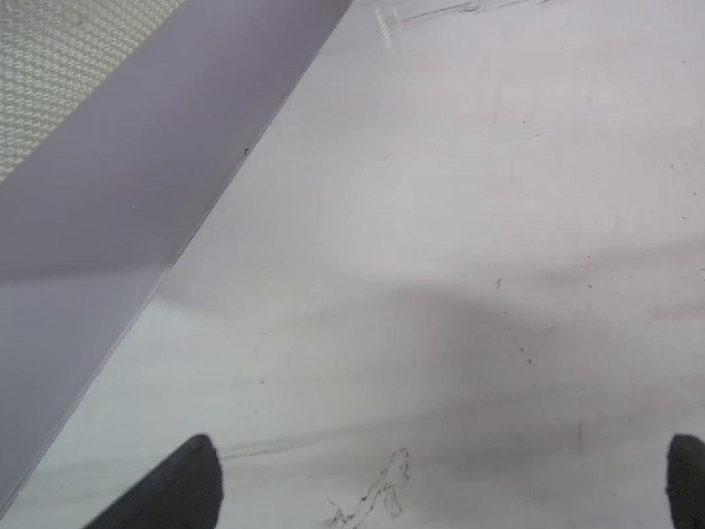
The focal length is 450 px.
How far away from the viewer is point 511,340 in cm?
20.4

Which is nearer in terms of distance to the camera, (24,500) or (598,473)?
(598,473)

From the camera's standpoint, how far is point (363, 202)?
279mm

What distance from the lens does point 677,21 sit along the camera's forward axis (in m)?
0.249

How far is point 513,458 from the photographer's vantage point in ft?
0.599

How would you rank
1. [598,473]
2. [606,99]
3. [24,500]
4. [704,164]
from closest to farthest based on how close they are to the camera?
1. [598,473]
2. [704,164]
3. [606,99]
4. [24,500]

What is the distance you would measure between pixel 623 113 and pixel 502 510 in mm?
210

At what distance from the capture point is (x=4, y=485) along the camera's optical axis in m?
0.280

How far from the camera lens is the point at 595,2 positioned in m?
0.285

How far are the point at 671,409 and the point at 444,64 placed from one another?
0.253m

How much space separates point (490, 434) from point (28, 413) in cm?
24.1

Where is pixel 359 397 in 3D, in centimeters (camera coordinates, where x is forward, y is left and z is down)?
(22.2, -0.6, 5.7)

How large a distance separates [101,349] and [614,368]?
0.919ft

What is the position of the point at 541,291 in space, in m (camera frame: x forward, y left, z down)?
(0.208, -0.093, 0.013)

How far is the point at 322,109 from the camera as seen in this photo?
336 mm

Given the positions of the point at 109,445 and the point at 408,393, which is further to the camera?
the point at 109,445

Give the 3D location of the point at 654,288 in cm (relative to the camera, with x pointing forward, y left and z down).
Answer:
(18.5, -14.0, 1.1)

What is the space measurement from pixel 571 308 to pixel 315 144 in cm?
20.3

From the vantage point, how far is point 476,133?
0.271 metres

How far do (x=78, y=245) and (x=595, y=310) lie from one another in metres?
0.280

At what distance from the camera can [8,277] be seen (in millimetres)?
269

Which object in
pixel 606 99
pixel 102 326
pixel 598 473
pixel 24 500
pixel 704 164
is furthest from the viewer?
pixel 102 326
